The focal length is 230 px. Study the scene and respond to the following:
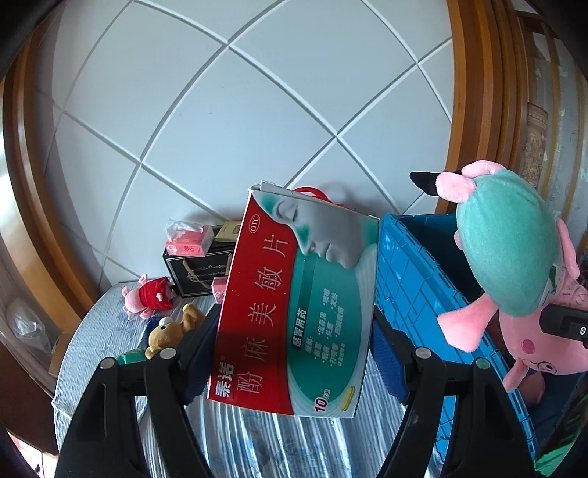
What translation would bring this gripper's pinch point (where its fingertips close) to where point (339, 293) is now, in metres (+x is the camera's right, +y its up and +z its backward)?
(0.021, 0.015, 0.031)

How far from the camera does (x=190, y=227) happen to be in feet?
1.875

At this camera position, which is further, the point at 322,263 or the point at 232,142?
the point at 232,142

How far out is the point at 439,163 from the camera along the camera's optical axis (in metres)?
0.709

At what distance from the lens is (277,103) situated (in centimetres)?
52.5

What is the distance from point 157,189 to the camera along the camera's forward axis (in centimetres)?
59.0

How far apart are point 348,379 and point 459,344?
11.1 centimetres

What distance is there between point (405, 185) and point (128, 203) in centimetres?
97.9

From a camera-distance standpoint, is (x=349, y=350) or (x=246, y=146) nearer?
(x=349, y=350)

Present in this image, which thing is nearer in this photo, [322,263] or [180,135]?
[322,263]

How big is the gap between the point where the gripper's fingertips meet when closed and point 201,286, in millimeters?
615

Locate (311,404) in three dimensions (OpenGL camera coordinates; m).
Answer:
(0.008, -0.066, -0.080)

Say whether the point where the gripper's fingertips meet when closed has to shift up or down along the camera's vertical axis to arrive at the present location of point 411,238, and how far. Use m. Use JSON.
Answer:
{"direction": "up", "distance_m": 0.056}

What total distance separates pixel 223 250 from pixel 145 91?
53.2 cm

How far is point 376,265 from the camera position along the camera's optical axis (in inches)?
4.24

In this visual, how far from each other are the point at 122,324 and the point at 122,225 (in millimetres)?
340

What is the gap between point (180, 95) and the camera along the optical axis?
1.480 ft

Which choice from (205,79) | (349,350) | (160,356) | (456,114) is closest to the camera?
(160,356)

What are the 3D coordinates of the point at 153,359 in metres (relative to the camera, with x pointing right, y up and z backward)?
(-0.051, -0.040, -0.064)

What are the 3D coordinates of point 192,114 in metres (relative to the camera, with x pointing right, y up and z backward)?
(-0.277, 0.369, -0.492)

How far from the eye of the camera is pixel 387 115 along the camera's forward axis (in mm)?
584

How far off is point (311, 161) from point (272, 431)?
716 mm

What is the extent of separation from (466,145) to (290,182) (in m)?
0.649

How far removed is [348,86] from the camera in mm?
519

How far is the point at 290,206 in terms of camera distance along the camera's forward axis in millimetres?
110

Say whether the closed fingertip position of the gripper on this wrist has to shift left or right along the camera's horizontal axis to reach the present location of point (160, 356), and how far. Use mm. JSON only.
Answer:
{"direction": "left", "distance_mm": 49}

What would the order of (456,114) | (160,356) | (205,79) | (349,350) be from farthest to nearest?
(456,114) → (205,79) → (349,350) → (160,356)
